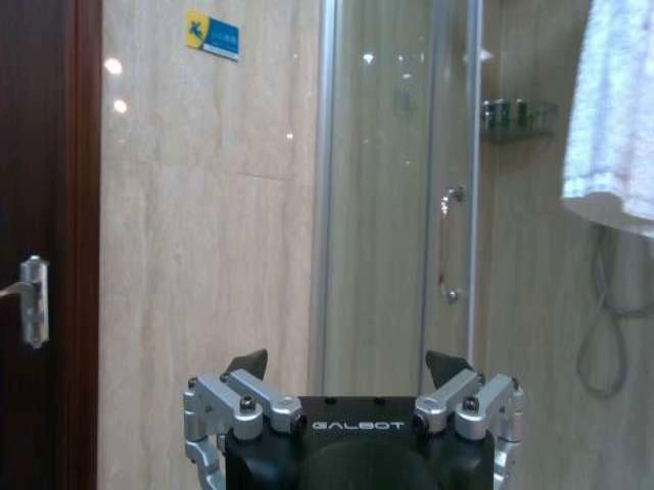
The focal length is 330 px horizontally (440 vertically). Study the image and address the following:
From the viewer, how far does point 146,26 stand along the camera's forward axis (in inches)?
28.00

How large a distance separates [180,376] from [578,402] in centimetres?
117.3

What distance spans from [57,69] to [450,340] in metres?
0.908

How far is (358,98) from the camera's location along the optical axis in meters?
0.843

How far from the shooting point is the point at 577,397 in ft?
3.432

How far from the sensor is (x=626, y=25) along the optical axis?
36.9 cm

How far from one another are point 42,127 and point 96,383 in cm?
42.5

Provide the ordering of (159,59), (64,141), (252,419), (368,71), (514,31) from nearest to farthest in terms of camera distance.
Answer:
1. (252,419)
2. (64,141)
3. (159,59)
4. (368,71)
5. (514,31)

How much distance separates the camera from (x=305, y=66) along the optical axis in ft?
2.931

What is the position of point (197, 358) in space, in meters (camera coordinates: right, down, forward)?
(-0.316, 0.195, 0.786)

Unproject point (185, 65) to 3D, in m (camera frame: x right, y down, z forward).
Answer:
(-0.330, -0.312, 0.750)

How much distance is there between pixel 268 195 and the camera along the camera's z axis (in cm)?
85.8

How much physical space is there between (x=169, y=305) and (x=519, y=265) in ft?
3.814

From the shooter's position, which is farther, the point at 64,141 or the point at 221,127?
the point at 221,127

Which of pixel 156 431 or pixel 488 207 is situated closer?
pixel 156 431

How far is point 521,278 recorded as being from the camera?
1.213m

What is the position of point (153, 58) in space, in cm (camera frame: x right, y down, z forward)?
(-38.5, -31.1, 71.9)

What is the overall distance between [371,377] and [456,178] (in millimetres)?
377

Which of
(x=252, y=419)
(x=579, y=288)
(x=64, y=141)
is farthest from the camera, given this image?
(x=579, y=288)

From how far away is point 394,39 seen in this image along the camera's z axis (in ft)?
2.447

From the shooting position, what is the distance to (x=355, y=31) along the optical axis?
0.865 meters

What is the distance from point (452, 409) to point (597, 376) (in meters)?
1.176

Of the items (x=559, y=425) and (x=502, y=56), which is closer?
(x=559, y=425)
